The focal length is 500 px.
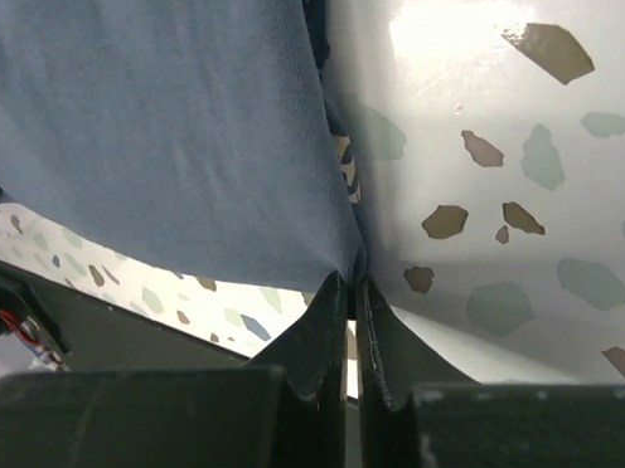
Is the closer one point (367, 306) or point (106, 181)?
point (367, 306)

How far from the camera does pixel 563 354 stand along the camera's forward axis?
11.9cm

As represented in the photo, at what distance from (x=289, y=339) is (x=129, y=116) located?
9.7cm

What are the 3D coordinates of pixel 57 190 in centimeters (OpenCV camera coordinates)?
(-10.5, -1.8, 21.3)

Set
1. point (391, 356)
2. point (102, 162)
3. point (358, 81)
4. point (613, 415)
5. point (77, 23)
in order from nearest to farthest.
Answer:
point (613, 415), point (391, 356), point (358, 81), point (77, 23), point (102, 162)

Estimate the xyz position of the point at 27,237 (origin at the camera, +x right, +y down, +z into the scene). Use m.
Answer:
(-0.179, 0.002, 0.327)

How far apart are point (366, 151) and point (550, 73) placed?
4.7 cm

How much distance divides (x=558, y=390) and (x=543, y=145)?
0.072 metres

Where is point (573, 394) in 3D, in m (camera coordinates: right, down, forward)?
(0.017, 0.011, 0.031)

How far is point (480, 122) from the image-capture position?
0.097 meters

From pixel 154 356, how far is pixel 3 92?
0.174 m

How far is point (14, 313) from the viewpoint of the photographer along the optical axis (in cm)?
43.2

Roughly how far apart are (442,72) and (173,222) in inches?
4.47

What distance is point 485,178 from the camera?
10.3 centimetres

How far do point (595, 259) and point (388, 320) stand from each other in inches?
1.78

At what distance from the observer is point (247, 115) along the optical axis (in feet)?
0.405

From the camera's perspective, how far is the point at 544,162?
9.3 cm

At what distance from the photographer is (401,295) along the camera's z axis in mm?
143

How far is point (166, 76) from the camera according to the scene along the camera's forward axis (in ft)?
0.441

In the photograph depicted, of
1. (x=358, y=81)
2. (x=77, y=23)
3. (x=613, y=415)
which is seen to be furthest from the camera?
(x=77, y=23)

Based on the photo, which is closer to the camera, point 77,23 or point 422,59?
point 422,59

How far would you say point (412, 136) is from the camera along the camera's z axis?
109mm

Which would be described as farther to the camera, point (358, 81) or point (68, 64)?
point (68, 64)
